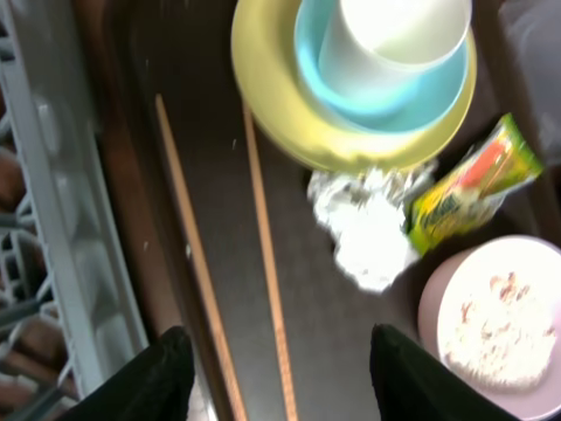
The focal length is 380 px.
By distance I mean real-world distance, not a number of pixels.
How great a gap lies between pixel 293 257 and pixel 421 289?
3.97 inches

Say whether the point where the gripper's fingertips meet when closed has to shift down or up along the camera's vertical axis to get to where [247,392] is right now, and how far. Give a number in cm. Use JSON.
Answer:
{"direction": "down", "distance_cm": 9.0}

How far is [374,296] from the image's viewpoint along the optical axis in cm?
27.9

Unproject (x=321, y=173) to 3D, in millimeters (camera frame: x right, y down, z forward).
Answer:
(28, -25, 258)

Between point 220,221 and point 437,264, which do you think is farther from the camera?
point 437,264

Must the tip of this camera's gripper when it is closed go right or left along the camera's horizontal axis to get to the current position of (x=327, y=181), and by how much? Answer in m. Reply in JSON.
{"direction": "right", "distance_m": 0.034}

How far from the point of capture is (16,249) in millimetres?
228

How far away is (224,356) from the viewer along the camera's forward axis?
0.845 feet

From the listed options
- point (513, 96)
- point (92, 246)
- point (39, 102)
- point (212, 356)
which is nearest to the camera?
point (39, 102)

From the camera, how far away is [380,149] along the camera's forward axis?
0.888 ft

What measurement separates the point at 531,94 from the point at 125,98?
1.040 ft

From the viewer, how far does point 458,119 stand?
28.0 cm

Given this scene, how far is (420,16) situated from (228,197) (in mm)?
160

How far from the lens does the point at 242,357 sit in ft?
0.853

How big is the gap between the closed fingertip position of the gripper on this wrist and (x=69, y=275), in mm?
107

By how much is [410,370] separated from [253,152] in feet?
0.716

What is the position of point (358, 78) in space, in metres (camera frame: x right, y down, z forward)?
(0.046, -0.078, 0.224)

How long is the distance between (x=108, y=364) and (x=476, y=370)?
247mm

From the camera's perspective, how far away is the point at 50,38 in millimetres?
204

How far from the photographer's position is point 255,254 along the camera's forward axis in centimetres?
26.7

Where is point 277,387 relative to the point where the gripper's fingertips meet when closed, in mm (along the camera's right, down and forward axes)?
(0, 89, 167)

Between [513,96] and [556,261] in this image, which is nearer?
[556,261]

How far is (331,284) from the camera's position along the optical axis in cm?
27.5

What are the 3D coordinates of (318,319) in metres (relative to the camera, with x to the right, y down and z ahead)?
(0.027, 0.078, 0.271)

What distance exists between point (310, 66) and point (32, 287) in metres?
0.220

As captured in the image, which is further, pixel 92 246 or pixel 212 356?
pixel 212 356

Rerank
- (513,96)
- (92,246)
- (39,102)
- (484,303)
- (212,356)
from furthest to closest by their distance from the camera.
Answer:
1. (513,96)
2. (484,303)
3. (212,356)
4. (92,246)
5. (39,102)
